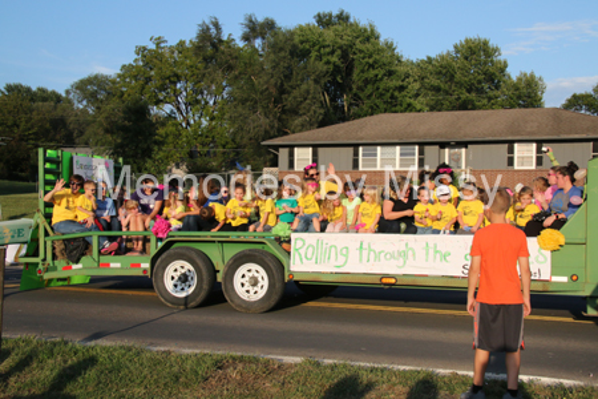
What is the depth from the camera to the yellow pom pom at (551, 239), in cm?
671.5
